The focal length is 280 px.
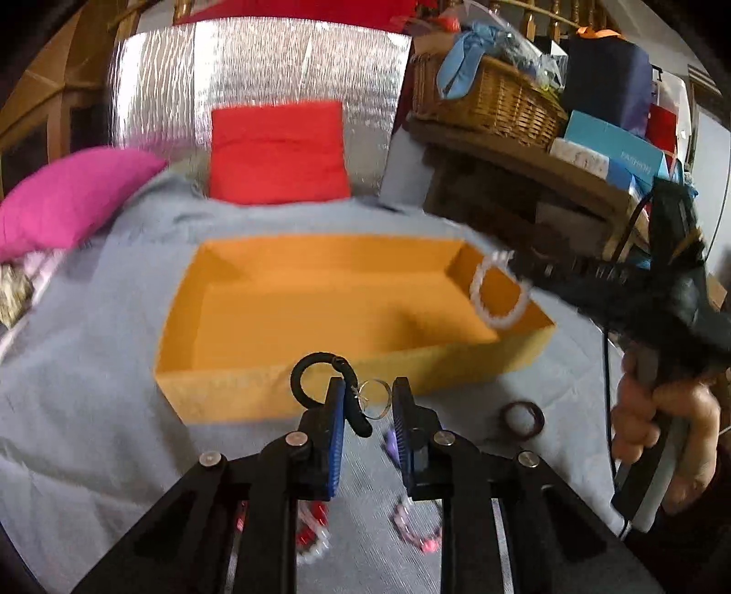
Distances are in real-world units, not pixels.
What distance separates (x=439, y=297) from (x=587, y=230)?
637mm

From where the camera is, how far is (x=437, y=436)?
0.077 metres

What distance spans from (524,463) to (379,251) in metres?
0.327

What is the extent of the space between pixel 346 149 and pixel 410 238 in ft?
2.230

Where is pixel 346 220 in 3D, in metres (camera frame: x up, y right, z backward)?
(0.193, -0.038, -0.556)

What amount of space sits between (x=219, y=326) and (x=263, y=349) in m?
0.061

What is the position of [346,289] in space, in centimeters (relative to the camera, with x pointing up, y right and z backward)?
(2.9, -2.3, -34.7)

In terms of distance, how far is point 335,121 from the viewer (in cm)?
72.8

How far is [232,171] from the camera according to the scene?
24.07 inches

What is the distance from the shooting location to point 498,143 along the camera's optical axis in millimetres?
528

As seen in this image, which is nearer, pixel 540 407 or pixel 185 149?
pixel 540 407

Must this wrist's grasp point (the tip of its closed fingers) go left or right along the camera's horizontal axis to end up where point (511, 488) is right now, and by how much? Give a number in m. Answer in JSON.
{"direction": "right", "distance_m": 0.040}

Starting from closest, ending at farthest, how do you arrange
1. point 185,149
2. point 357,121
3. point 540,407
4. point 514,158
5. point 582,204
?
point 540,407 → point 582,204 → point 514,158 → point 185,149 → point 357,121

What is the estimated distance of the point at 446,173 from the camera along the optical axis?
3.294 ft

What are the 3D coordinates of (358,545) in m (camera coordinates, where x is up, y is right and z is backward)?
(-0.151, -0.004, -0.136)

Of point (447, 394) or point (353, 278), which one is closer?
point (447, 394)

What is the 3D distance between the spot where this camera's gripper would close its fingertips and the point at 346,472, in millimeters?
93

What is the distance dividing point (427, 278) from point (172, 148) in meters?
0.881

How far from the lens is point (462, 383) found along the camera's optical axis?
25.3 cm

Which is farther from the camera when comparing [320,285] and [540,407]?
[320,285]

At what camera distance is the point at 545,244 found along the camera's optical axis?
0.731m

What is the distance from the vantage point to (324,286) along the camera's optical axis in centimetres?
34.7

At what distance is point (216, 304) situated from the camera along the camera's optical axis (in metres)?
0.291

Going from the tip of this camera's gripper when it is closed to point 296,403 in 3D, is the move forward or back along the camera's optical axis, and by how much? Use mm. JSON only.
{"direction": "forward", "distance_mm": 65}

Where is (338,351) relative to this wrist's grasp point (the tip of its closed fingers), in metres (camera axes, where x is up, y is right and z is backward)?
(-0.001, -0.025, -0.134)

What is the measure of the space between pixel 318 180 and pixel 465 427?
0.699m

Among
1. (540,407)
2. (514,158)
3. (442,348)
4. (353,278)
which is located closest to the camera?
(442,348)
